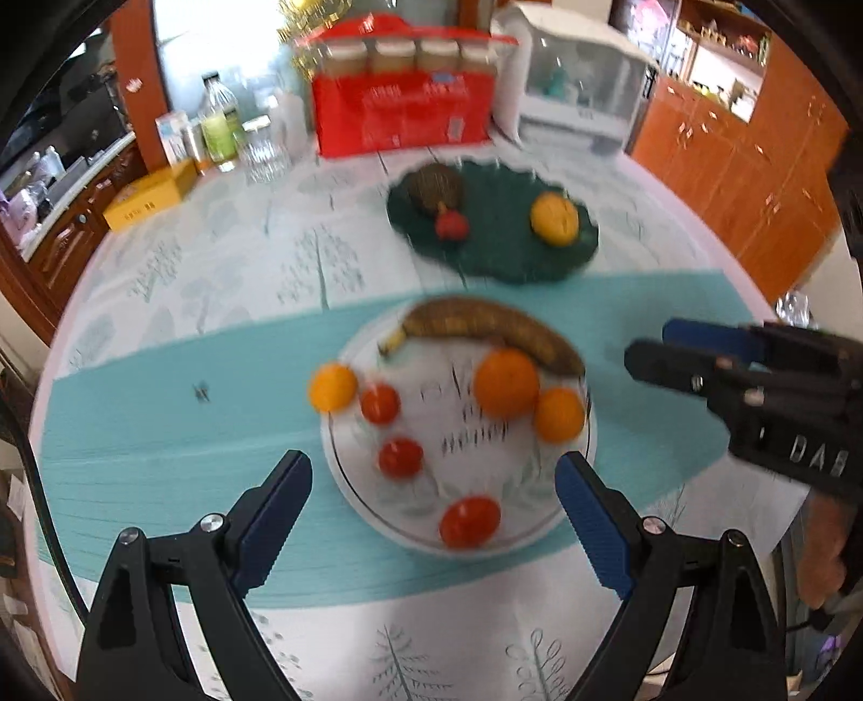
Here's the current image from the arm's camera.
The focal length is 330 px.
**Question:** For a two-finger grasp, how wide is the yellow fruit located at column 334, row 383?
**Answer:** 3.1 centimeters

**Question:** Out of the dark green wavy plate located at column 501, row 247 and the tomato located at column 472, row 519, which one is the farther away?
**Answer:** the dark green wavy plate

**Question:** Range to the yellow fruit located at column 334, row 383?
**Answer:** 21.1 centimeters

